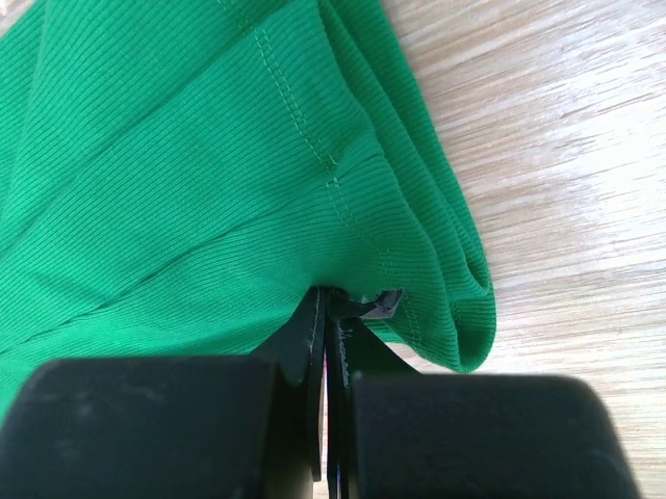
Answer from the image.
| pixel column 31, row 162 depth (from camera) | 14.9cm |
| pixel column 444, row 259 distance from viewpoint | 12.5cm |
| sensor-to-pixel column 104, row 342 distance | 18.5cm |
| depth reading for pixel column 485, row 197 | 12.1cm |
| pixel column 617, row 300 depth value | 12.5cm |
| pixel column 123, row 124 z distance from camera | 13.4cm |
